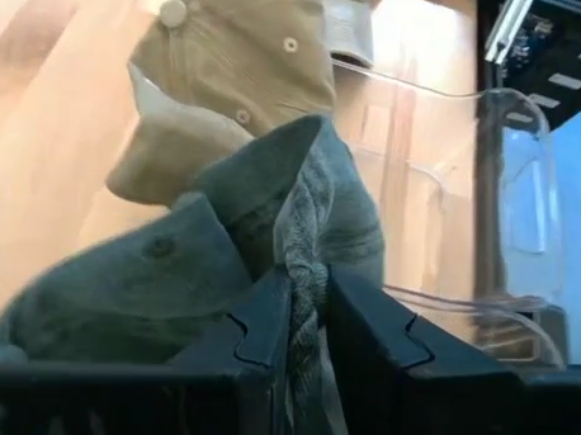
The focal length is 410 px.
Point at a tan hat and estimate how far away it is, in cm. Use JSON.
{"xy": [185, 137], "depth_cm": 19.3}
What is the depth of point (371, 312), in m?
0.07
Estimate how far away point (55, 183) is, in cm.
32.9
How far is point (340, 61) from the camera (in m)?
0.41
